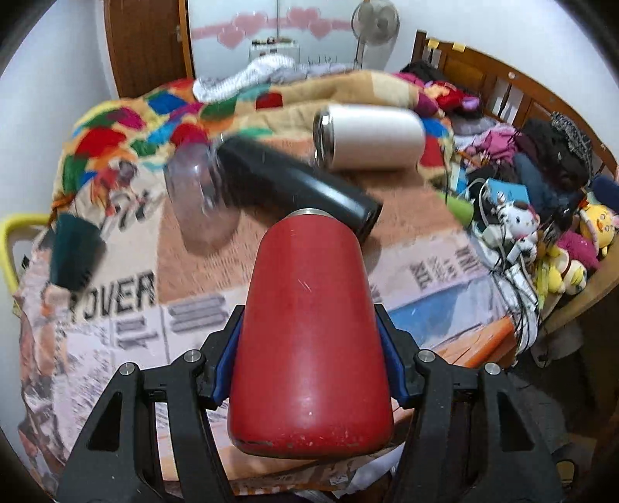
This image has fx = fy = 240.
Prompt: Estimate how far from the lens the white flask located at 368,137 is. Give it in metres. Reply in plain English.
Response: By my estimate, the white flask located at 368,137 is 0.253 metres from the camera.

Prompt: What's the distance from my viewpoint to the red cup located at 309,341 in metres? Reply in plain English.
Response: Seen from the camera, the red cup located at 309,341 lies at a depth of 0.072 metres.

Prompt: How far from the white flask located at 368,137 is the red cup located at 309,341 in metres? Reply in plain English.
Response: The direct distance between the red cup located at 309,341 and the white flask located at 368,137 works out to 0.251 metres.

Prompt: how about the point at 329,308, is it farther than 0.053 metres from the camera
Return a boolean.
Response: True

